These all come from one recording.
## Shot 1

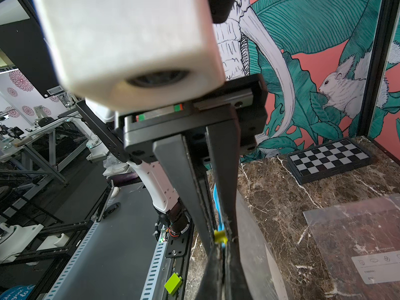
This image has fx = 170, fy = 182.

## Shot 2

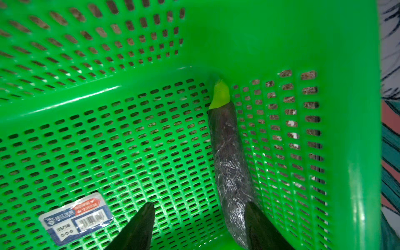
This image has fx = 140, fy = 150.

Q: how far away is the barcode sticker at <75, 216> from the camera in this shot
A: around 135mm
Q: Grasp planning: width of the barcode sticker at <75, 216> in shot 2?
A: around 35mm
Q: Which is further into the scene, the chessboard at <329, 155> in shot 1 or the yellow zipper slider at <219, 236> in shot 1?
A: the chessboard
